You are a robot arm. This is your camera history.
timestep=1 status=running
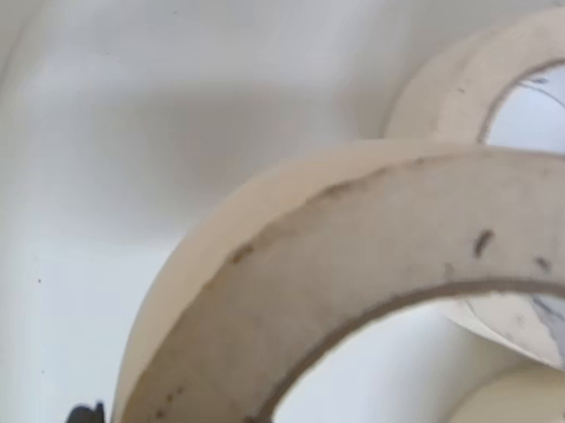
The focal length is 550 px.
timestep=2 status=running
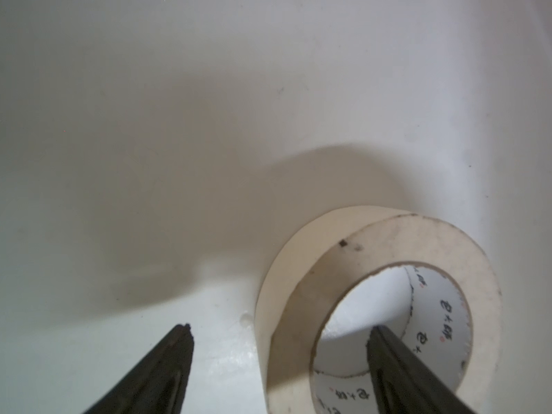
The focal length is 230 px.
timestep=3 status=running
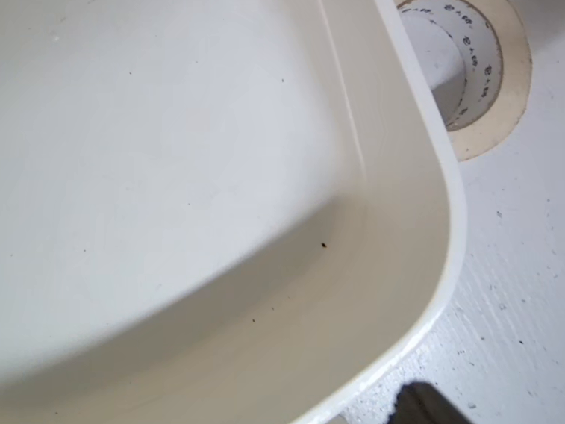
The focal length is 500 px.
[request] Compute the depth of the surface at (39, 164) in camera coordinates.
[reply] 29 centimetres
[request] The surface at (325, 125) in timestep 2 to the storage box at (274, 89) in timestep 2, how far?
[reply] 3 centimetres
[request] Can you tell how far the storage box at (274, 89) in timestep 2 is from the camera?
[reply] 11 centimetres
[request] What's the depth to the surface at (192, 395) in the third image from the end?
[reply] 7 centimetres
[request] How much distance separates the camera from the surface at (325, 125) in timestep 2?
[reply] 11 centimetres
